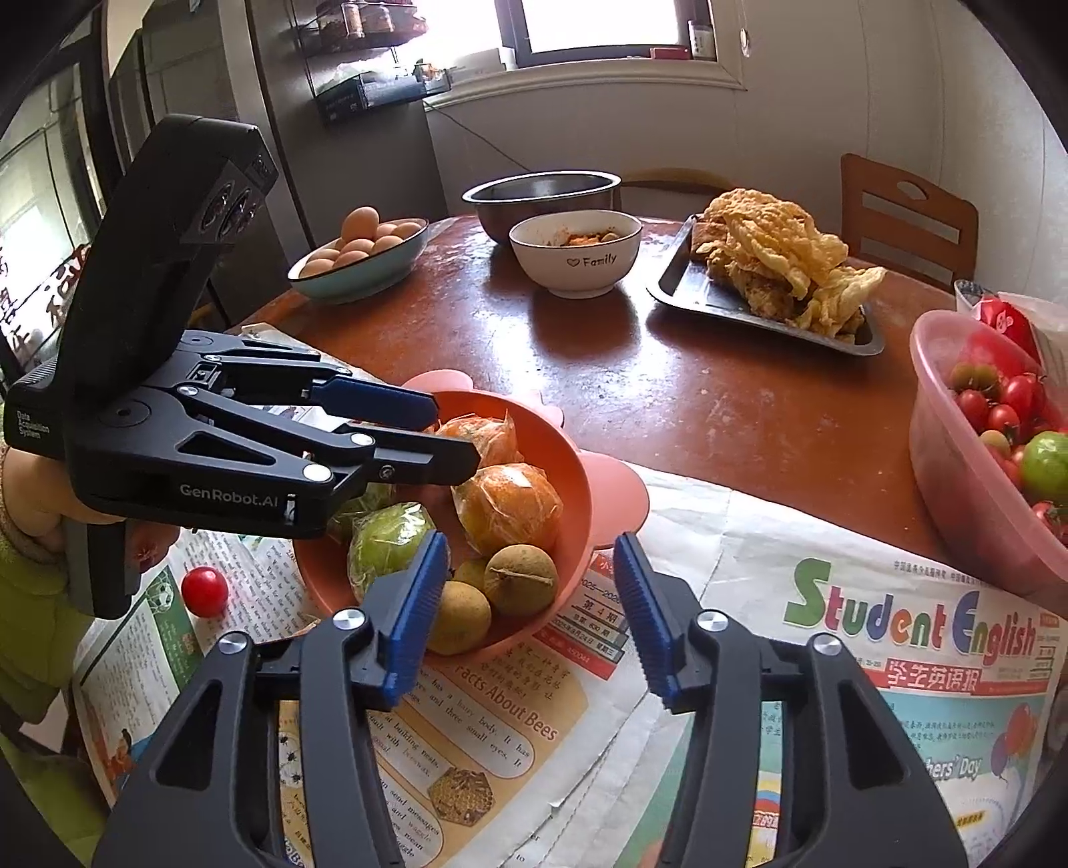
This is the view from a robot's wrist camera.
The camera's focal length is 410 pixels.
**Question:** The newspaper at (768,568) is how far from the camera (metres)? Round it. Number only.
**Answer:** 0.15

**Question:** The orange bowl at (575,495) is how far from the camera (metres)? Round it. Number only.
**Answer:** 0.17

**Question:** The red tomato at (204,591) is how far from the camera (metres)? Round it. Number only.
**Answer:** 0.16

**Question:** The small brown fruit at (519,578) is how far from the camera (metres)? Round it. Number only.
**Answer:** 0.13

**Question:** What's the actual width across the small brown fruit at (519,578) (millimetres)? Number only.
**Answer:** 25

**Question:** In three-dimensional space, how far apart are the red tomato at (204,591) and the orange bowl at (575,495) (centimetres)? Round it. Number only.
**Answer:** 20

